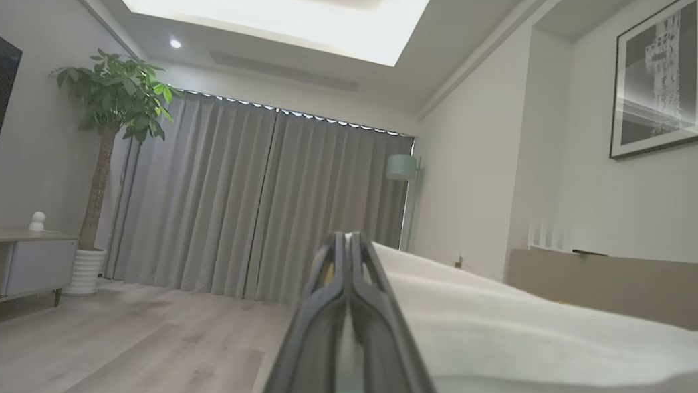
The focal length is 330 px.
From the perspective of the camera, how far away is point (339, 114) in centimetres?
361.1

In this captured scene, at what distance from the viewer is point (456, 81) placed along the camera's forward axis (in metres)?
2.78

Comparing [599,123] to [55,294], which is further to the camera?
[55,294]

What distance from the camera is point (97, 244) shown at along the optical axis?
9.424ft

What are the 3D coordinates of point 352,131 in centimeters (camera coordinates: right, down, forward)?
(3.6, -71.1, 364.3)

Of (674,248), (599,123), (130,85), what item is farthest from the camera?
(130,85)

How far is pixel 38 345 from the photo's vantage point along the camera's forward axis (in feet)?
4.93

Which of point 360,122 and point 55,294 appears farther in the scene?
point 360,122

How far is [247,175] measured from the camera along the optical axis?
134.23 inches

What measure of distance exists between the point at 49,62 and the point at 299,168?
2106 mm

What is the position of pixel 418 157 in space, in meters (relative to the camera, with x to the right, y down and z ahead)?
(0.731, -0.411, 3.520)

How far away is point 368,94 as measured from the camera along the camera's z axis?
3.53 metres

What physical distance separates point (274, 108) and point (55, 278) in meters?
2.38

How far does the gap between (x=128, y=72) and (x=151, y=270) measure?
1.82 m

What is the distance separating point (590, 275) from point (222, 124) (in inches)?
130.85

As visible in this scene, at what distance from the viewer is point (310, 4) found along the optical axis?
239.4 centimetres

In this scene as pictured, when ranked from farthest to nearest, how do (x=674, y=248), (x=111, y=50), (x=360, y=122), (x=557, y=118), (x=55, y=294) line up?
(x=360, y=122) > (x=111, y=50) > (x=55, y=294) > (x=557, y=118) > (x=674, y=248)

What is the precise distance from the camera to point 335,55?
293.7 centimetres

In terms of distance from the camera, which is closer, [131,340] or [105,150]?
[131,340]

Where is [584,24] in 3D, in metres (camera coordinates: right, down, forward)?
(1.279, -0.936, 1.792)

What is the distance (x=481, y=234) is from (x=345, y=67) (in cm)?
198.4

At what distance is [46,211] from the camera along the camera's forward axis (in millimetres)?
2267

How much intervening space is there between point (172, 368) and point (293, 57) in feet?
8.65
